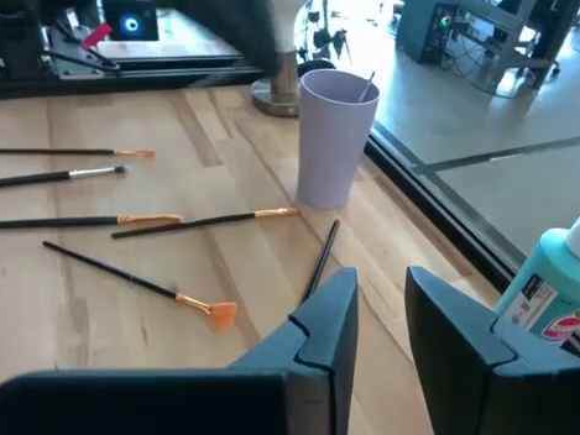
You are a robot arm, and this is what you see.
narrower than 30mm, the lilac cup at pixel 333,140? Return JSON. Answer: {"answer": false}
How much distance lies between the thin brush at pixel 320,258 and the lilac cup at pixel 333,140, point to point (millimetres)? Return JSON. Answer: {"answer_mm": 113}
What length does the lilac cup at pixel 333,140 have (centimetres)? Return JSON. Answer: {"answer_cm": 14.5}
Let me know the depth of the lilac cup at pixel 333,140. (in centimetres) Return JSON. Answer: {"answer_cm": 38.2}
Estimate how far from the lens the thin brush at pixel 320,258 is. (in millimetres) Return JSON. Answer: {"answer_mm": 382}
